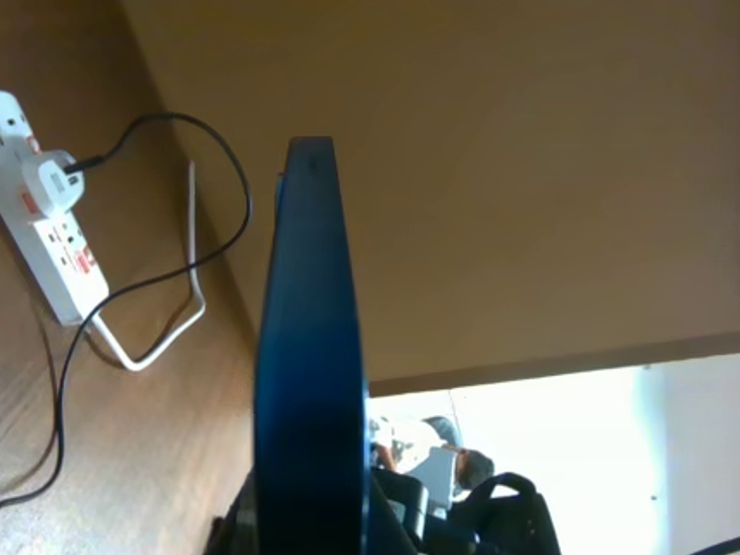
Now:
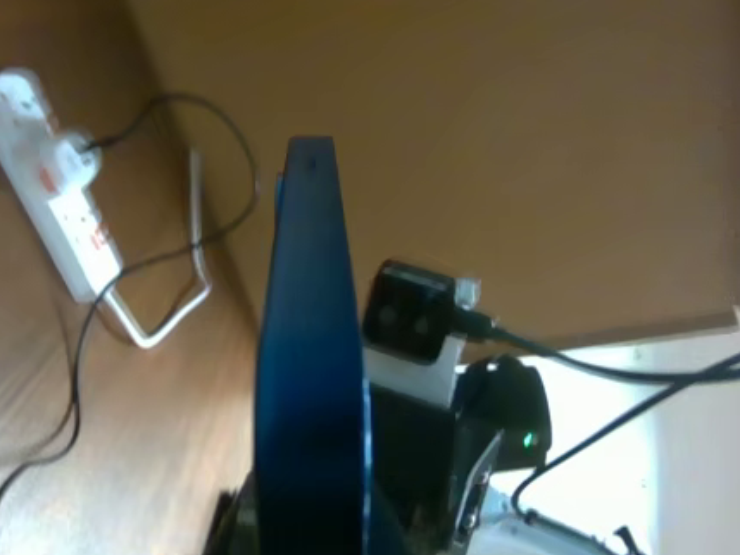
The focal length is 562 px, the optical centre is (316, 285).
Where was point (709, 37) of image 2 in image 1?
[718, 51]
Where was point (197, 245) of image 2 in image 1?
[193, 265]
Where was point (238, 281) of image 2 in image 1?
[237, 299]
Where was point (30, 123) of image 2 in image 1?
[15, 141]
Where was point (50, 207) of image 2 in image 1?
[35, 228]
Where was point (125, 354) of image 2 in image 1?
[113, 379]
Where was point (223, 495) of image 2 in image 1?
[216, 521]
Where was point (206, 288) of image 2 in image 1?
[201, 308]
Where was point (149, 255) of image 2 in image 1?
[141, 278]
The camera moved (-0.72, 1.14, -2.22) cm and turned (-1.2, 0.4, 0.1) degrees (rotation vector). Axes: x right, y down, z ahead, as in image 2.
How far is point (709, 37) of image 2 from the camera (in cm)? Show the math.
Same point in image 1: (718, 51)
Lens distortion: small
Corrected for the turn = (718, 51) rotated by (1.2, -0.4, -0.1) degrees = (715, 38)
Shift in x = 715 - 709 = 6 px, too small to triangulate
Depth ~ 70.5 cm
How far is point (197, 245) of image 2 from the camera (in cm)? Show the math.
Same point in image 1: (193, 265)
Lens distortion: small
Corrected for the turn = (193, 265) rotated by (1.2, -0.4, -0.1) degrees = (189, 253)
Shift in x = 189 - 197 = -8 px, too small to triangulate
Depth ~ 83.0 cm
